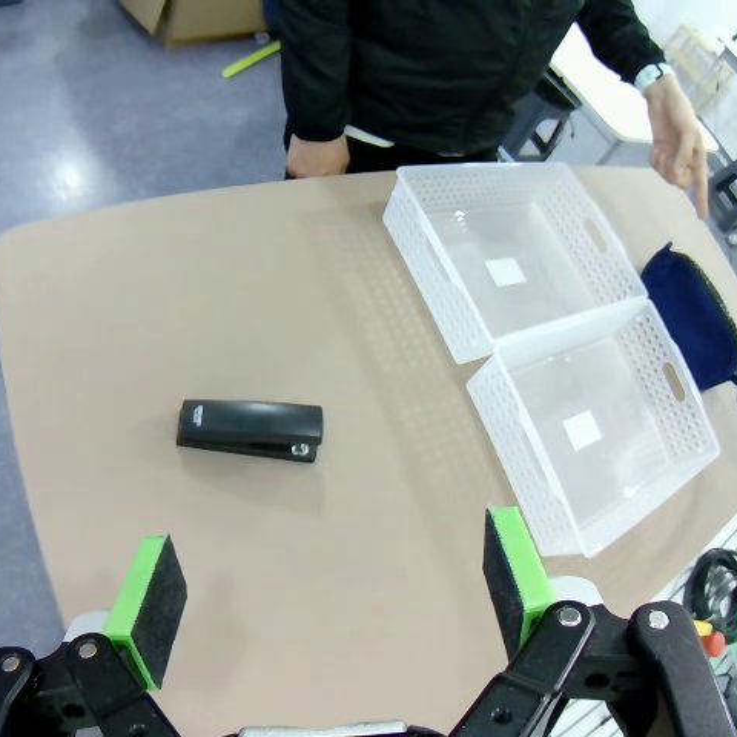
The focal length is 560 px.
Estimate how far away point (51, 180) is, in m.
1.613
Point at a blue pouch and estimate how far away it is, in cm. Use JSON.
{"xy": [693, 310], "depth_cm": 64.3}
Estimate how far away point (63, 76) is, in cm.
182.4
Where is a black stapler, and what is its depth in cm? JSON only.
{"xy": [249, 429], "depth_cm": 42.6}
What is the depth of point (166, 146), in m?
1.769
